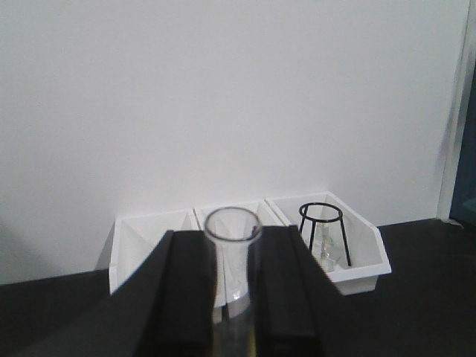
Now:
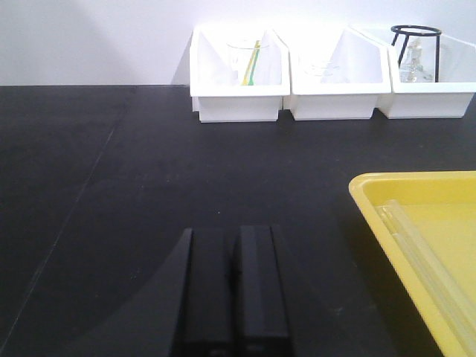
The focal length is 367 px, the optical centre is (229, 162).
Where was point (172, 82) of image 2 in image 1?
[96, 267]
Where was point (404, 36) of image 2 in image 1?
[310, 221]
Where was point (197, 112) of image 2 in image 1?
hidden
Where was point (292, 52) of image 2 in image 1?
hidden
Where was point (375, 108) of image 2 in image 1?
hidden
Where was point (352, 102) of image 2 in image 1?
hidden
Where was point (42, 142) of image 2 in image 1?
out of view
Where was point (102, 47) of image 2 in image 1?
[16, 246]
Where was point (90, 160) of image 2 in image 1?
out of view
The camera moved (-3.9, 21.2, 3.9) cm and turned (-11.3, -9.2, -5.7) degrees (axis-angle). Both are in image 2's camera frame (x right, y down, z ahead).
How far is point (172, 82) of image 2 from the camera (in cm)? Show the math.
In image 1: (96, 267)
Lens distortion: small
Corrected for the turn = (96, 267) rotated by (11.3, 9.2, 5.7) degrees = (157, 179)
Disparity in y = 179 - 82 = 97 px
Pixels from centre = 179 - 162 = 17 px
Depth = (focal length · move down - pixels from centre · move ahead) / disparity = (367 · 21.2 - 17 · 3.9) / 97 = (7780.4 - 66.3) / 97 = 7714.1 / 97 = 79.5 cm
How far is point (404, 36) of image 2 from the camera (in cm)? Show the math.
In image 1: (310, 221)
Lens distortion: small
Corrected for the turn = (310, 221) rotated by (11.3, 9.2, 5.7) degrees = (370, 160)
Disparity in y = 160 - 36 = 124 px
Pixels from centre = 160 - 162 = -2 px
Depth = (focal length · move down - pixels from centre · move ahead) / disparity = (367 · 21.2 - (-2) · 3.9) / 124 = (7780.4 - (-7.8)) / 124 = 7788.2 / 124 = 62.8 cm
